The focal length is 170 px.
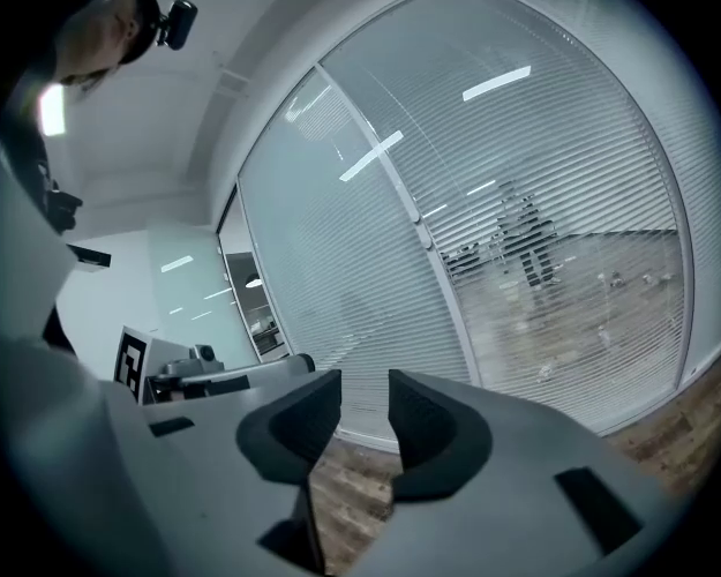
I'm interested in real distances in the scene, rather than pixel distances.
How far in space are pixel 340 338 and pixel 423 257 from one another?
2.023ft

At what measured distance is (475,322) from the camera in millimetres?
554

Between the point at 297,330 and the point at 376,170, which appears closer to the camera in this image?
the point at 376,170

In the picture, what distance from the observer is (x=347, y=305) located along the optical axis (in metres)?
0.87

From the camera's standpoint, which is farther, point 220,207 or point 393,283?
point 220,207

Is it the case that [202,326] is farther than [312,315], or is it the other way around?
[202,326]

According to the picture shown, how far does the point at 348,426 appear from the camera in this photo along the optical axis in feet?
3.71

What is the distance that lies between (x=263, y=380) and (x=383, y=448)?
4.505 ft

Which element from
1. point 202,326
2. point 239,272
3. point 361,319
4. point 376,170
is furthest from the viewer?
point 239,272

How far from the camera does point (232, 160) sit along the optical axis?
1264 millimetres

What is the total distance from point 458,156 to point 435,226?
0.891 feet

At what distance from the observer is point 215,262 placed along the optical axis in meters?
1.81

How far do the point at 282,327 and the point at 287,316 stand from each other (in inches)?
5.50

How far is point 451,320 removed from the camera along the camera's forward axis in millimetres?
615

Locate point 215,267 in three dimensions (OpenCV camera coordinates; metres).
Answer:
(-1.807, -0.266, 1.799)

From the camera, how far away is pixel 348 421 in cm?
110.9

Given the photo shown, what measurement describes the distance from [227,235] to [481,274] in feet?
9.63

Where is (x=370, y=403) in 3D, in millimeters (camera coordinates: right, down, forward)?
(61, 694, 940)

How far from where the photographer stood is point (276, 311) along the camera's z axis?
1.26 metres

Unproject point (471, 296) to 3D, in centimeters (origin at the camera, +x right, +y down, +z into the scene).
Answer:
(38.8, 2.6, 55.0)

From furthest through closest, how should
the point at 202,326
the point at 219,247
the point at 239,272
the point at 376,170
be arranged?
the point at 239,272 → the point at 219,247 → the point at 202,326 → the point at 376,170

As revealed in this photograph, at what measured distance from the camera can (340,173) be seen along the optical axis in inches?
29.09

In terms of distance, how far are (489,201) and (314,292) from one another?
922 mm
